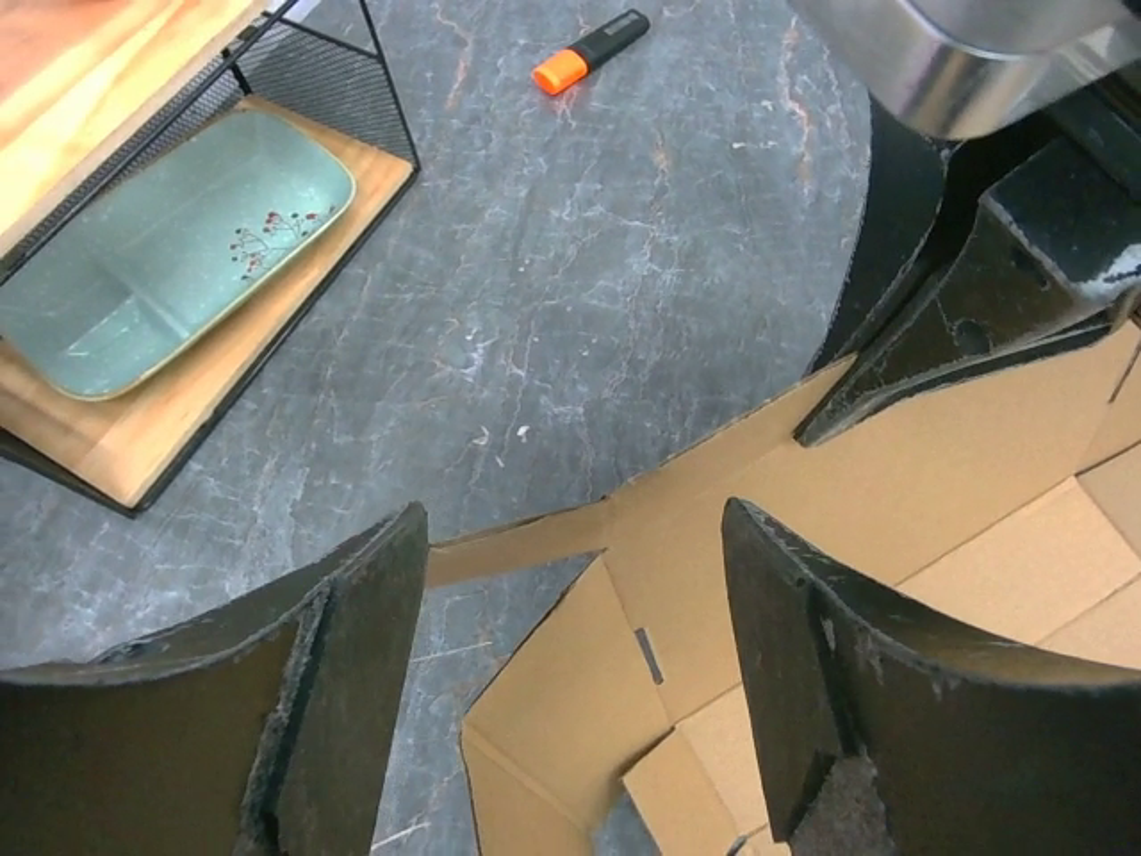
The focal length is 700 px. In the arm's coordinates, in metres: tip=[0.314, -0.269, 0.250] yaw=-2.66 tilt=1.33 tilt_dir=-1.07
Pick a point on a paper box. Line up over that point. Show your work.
Paper box: at (632, 685)
Where the gripper would land: (596, 599)
Offset right in the picture ≈ 0.010 m
Offset up in the picture ≈ -0.020 m
Picture right, in the arm's axes = (cos(yaw), sin(yaw)) = (cos(-2.66), sin(-2.66)) = (-0.886, -0.463)
Picture up, in the arm's axes = (-sin(yaw), cos(yaw)) = (0.463, -0.886)
Move = offset right * picture right + offset up * picture up = 0.010 * (-0.886, -0.463) + (-0.020) * (0.463, -0.886) = (-0.018, 0.013) m
New position = tip + move = (0.314, -0.269) + (-0.018, 0.013) = (0.296, -0.256) m
Length of the move = sqrt((-0.018)^2 + 0.013^2) = 0.022 m
Lined up already (within 0.02 m)? 0.022 >= 0.02, so no
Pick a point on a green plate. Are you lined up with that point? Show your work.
Green plate: at (175, 245)
Where the gripper would land: (596, 599)
Offset right in the picture ≈ -0.275 m
Offset up in the picture ≈ 0.254 m
Picture right, in the arm's axes = (cos(yaw), sin(yaw)) = (cos(-2.66), sin(-2.66)) = (-0.886, -0.463)
Picture up, in the arm's axes = (-sin(yaw), cos(yaw)) = (0.463, -0.886)
Move = offset right * picture right + offset up * picture up = -0.275 * (-0.886, -0.463) + 0.254 * (0.463, -0.886) = (0.361, -0.098) m
New position = tip + move = (0.314, -0.269) + (0.361, -0.098) = (0.675, -0.367) m
Length of the move = sqrt(0.361^2 + (-0.098)^2) = 0.374 m
Lined up (within 0.02 m)? 0.374 >= 0.02, so no
